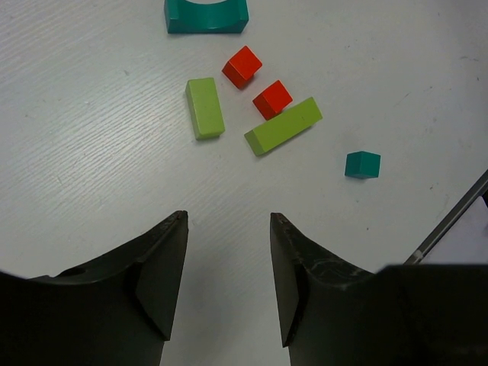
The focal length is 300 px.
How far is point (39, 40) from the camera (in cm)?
25.1
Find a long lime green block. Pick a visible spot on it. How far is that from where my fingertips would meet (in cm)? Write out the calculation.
Where the fingertips would meet: pixel (227, 219), depth ≈ 14.9 cm
Long lime green block: pixel (302, 116), depth ≈ 29.6 cm
Ahead = object depth - fingertip depth = 29.6 - 14.9 = 14.7 cm
Right of the fingertips ≈ 6.9 cm
Down from the fingertips ≈ -8.6 cm
Distance = sqrt(ahead^2 + right^2 + down^2) = sqrt(14.7^2 + 6.9^2 + (-8.6)^2) = 18.4 cm
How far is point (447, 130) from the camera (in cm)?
38.5
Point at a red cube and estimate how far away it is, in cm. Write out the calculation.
Position in the image: (275, 98)
Edge pixels: (259, 111), (286, 90)
Apparent size = sqrt((286 - 259)^2 + (111 - 90)^2) = 34 px
True size ≈ 3.2 cm
Depth = focal length * true size / apparent size = 300 * 3.2 / 34 = 28.2 cm
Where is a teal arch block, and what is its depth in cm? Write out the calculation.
Position in the image: (187, 17)
Edge pixels: (165, 16), (248, 16)
Apparent size = 248 - 165 = 83 px
True size ≈ 7.7 cm
Depth = focal length * true size / apparent size = 300 * 7.7 / 83 = 27.8 cm
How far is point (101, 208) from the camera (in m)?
0.262
